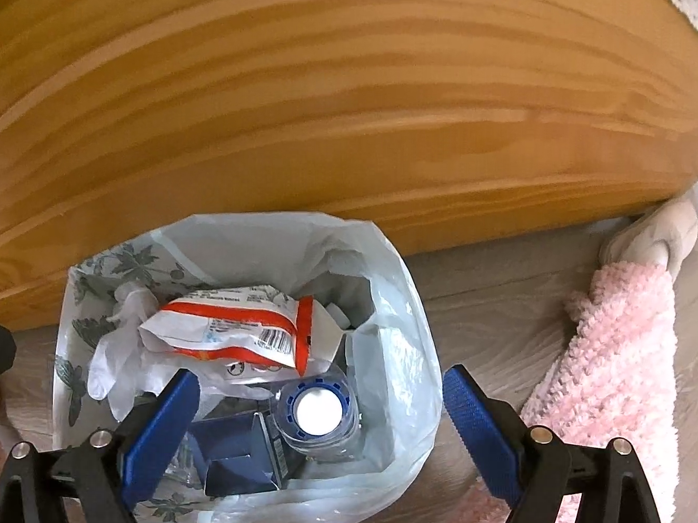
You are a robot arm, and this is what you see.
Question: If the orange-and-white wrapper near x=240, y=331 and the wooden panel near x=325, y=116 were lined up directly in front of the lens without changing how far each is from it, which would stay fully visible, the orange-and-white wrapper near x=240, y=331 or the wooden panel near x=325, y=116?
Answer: The wooden panel

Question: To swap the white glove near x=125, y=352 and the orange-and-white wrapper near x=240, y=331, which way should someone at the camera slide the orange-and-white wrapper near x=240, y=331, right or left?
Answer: Left

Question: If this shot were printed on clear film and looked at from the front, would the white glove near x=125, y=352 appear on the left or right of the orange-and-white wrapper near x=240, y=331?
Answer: Left

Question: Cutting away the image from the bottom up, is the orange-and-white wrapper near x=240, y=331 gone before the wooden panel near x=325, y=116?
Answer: Yes

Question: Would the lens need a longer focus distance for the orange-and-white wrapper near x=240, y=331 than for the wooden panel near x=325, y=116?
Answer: Yes

